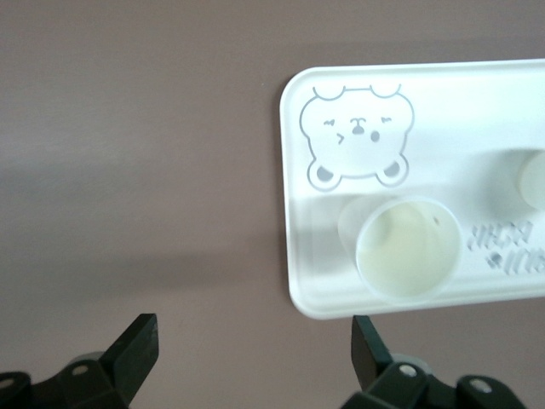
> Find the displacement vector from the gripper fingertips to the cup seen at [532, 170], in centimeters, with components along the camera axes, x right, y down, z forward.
24.6, -9.6, 13.6
